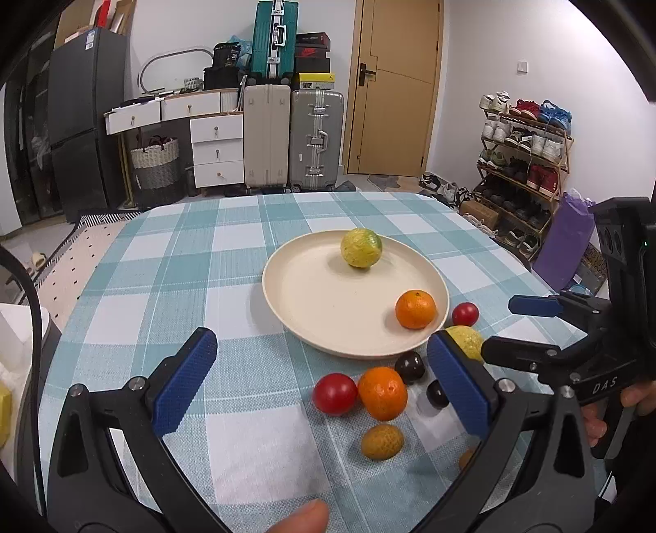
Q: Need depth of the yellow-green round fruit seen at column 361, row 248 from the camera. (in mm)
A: 282
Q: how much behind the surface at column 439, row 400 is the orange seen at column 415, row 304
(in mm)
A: 64
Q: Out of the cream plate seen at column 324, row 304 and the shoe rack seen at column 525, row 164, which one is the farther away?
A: shoe rack
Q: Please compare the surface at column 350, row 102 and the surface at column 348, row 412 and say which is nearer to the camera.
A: surface at column 348, row 412
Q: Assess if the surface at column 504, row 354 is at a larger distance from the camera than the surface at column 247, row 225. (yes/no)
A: no
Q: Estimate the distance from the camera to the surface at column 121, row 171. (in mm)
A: 1353
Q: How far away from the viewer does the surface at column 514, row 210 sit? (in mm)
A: 1259
